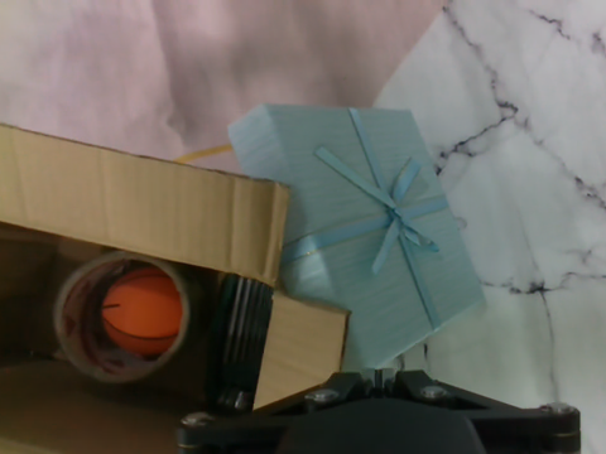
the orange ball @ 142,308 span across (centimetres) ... 5.1
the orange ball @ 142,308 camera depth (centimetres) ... 37.6
